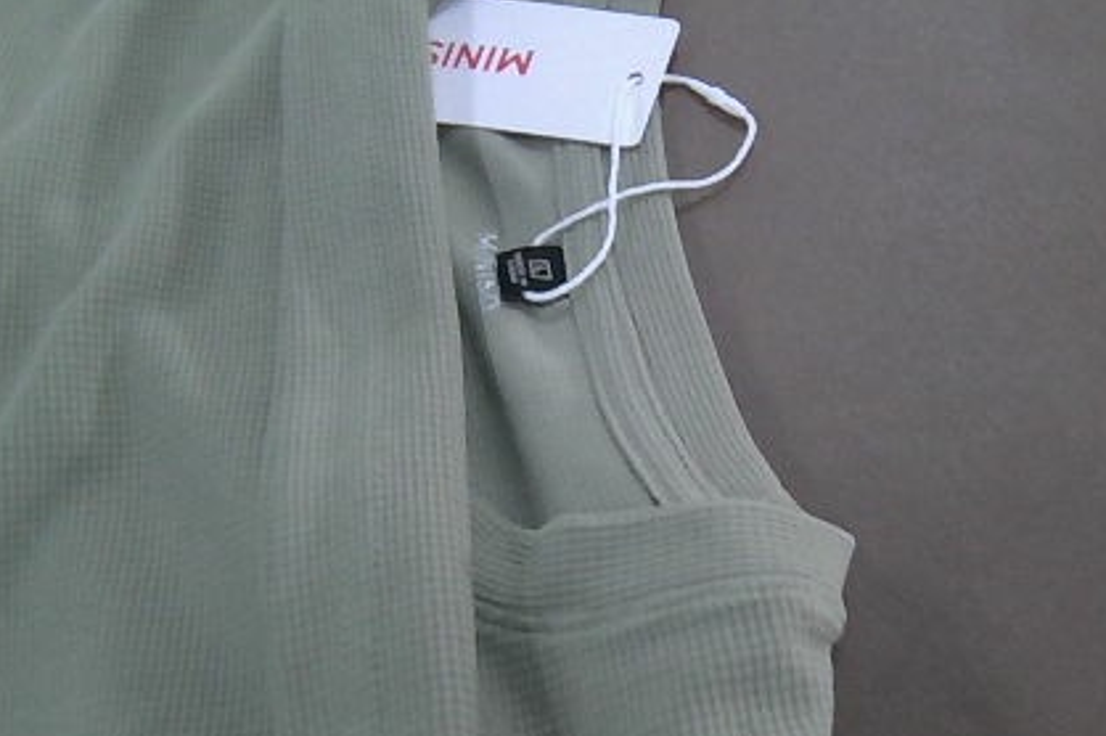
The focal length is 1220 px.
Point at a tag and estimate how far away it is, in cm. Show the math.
Position in the image: (533, 67)
Edges: (428, 53), (659, 84)
Size in the image = √((659 - 428)² + (84 - 53)²) = 233 px
Actual size ≈ 5.8 cm
Distance from the camera = focal length × actual size / size in the image = 1220 × 5.8 / 233 = 30.4 cm
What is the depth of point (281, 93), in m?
0.294
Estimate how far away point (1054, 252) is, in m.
0.258
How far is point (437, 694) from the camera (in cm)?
19.7
